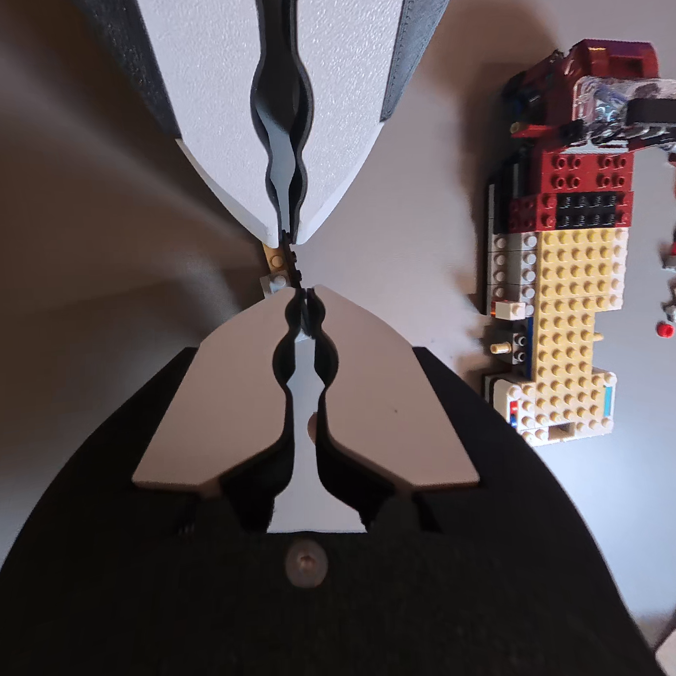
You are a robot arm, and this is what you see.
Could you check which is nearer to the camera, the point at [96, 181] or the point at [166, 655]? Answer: point at [166, 655]
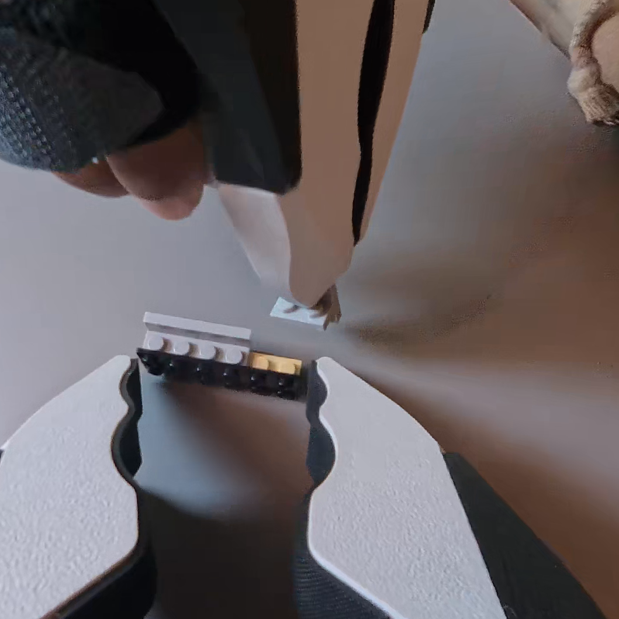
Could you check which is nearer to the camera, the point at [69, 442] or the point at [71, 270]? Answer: point at [69, 442]
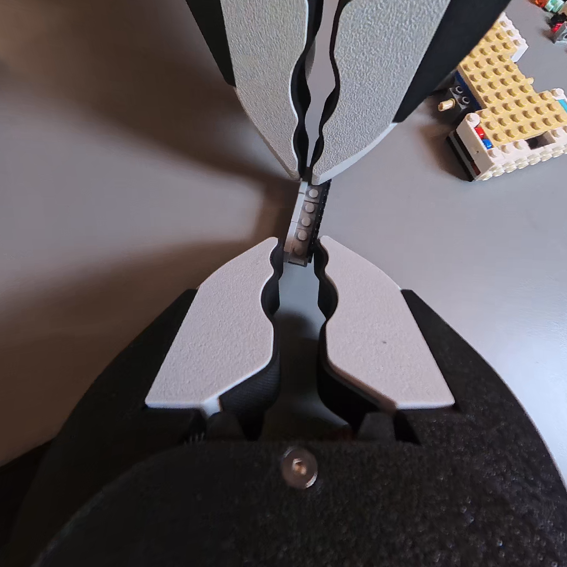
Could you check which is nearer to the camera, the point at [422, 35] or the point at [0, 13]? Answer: point at [422, 35]
